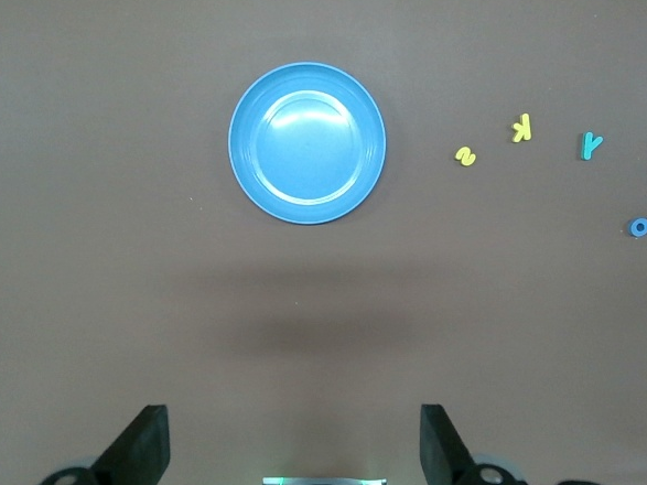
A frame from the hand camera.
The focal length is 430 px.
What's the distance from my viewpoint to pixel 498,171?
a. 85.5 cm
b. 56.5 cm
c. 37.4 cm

b

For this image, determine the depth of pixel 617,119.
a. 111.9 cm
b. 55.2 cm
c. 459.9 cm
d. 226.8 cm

b

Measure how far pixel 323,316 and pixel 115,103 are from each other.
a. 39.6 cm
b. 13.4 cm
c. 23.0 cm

a

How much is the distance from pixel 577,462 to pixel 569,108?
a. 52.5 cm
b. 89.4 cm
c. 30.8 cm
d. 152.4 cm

a

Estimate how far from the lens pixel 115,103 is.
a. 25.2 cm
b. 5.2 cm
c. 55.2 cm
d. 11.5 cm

c

